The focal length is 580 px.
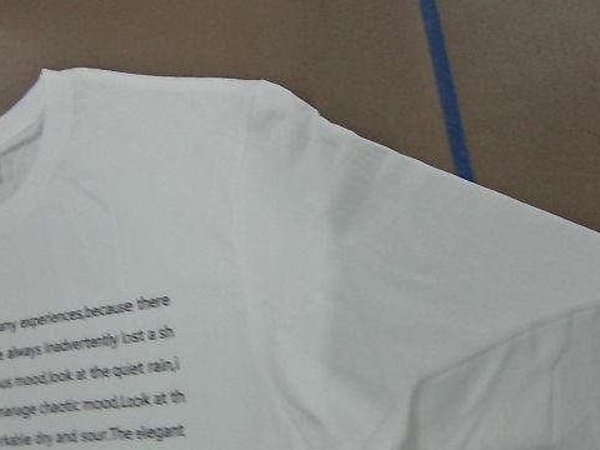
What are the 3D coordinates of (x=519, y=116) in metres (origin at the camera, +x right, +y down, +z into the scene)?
(0.128, -0.063, 0.338)

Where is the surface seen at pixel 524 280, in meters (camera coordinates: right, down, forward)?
(0.128, 0.032, 0.330)

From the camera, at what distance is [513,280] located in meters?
0.333

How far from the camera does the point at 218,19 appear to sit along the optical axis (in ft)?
1.388

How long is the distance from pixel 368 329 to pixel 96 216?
0.231m

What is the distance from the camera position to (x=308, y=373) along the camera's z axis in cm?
37.5

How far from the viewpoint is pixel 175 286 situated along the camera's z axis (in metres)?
0.419

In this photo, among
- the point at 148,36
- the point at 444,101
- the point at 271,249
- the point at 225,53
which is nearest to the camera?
the point at 444,101

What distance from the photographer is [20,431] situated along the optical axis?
462 mm

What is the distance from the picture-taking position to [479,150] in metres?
0.345

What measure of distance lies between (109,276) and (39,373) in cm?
10.0

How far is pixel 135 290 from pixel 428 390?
224mm

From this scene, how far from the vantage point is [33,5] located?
49.6 centimetres

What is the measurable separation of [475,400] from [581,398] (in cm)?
5.5

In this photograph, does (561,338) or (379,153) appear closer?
(561,338)

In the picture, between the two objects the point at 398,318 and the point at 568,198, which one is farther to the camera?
the point at 398,318

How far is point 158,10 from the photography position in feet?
1.458

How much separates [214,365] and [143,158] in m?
0.164

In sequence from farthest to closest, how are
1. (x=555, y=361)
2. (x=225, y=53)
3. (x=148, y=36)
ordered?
(x=148, y=36) > (x=225, y=53) > (x=555, y=361)

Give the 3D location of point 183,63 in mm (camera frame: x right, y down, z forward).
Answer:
(-88, -122, 432)

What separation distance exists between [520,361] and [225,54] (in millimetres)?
284

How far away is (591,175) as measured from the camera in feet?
1.053
